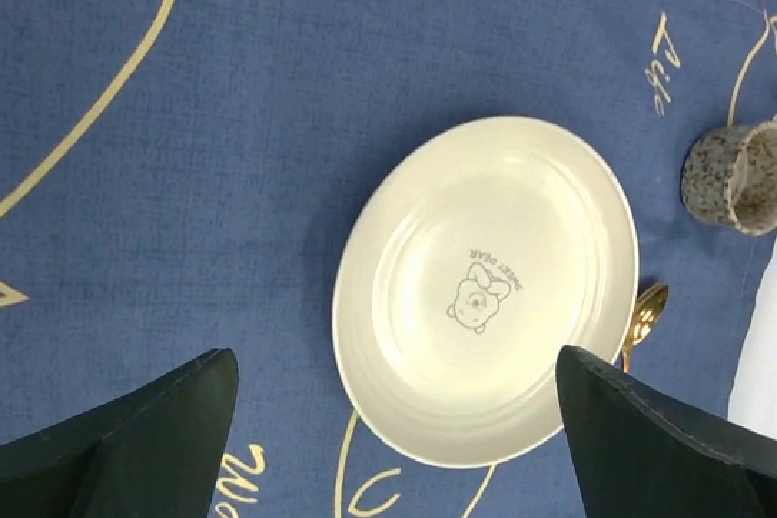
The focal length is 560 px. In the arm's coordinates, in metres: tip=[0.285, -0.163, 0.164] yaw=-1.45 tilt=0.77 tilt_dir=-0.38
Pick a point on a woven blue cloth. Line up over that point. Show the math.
Woven blue cloth: at (165, 128)
Spot straight below the gripper: (274, 273)
Offset right in the picture ≈ -0.046 m
Offset up in the picture ≈ 0.069 m
Picture right, in the arm's axes = (cos(yaw), sin(yaw)) = (cos(-1.45), sin(-1.45)) = (0.121, -0.993)
Picture up, in the arm's axes = (-sin(yaw), cos(yaw)) = (0.993, 0.121)
Move = offset right * picture right + offset up * picture up = -0.046 * (0.121, -0.993) + 0.069 * (0.993, 0.121) = (0.063, 0.054) m
New position = tip + move = (0.285, -0.163) + (0.063, 0.054) = (0.348, -0.109) m
Length of the move = sqrt(0.063^2 + 0.054^2) = 0.083 m
Lined up already (within 0.02 m)? 0.083 >= 0.02, so no
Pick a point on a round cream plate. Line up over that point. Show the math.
Round cream plate: at (490, 256)
Spot straight below the gripper: (274, 273)
Offset right in the picture ≈ 0.124 m
Offset up in the picture ≈ 0.001 m
Picture right, in the arm's axes = (cos(yaw), sin(yaw)) = (cos(-1.45), sin(-1.45)) = (0.121, -0.993)
Picture up, in the arm's axes = (-sin(yaw), cos(yaw)) = (0.993, 0.121)
Move = offset right * picture right + offset up * picture up = 0.124 * (0.121, -0.993) + 0.001 * (0.993, 0.121) = (0.016, -0.123) m
New position = tip + move = (0.285, -0.163) + (0.016, -0.123) = (0.301, -0.286) m
Length of the move = sqrt(0.016^2 + (-0.123)^2) = 0.124 m
Lined up already (within 0.02 m)? 0.124 >= 0.02, so no
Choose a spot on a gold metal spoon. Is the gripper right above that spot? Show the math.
Gold metal spoon: at (648, 306)
Spot straight below the gripper: (274, 273)
Offset right in the picture ≈ 0.247 m
Offset up in the picture ≈ -0.040 m
Picture right, in the arm's axes = (cos(yaw), sin(yaw)) = (cos(-1.45), sin(-1.45)) = (0.121, -0.993)
Picture up, in the arm's axes = (-sin(yaw), cos(yaw)) = (0.993, 0.121)
Move = offset right * picture right + offset up * picture up = 0.247 * (0.121, -0.993) + (-0.040) * (0.993, 0.121) = (-0.010, -0.250) m
New position = tip + move = (0.285, -0.163) + (-0.010, -0.250) = (0.275, -0.413) m
Length of the move = sqrt((-0.010)^2 + (-0.250)^2) = 0.250 m
Lined up (within 0.02 m)? 0.250 >= 0.02, so no
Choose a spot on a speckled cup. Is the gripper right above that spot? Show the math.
Speckled cup: at (757, 173)
Spot straight below the gripper: (274, 273)
Offset right in the picture ≈ 0.337 m
Offset up in the picture ≈ 0.047 m
Picture right, in the arm's axes = (cos(yaw), sin(yaw)) = (cos(-1.45), sin(-1.45)) = (0.121, -0.993)
Picture up, in the arm's axes = (-sin(yaw), cos(yaw)) = (0.993, 0.121)
Move = offset right * picture right + offset up * picture up = 0.337 * (0.121, -0.993) + 0.047 * (0.993, 0.121) = (0.087, -0.329) m
New position = tip + move = (0.285, -0.163) + (0.087, -0.329) = (0.372, -0.492) m
Length of the move = sqrt(0.087^2 + (-0.329)^2) = 0.340 m
Lined up (within 0.02 m)? 0.340 >= 0.02, so no
